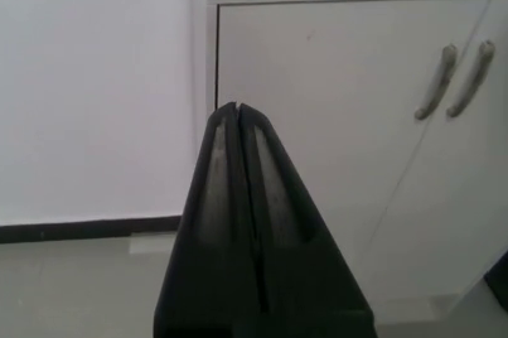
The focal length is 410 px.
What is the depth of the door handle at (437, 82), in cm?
40.5
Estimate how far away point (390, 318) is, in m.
0.821
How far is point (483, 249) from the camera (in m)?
0.623
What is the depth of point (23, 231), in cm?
88.9
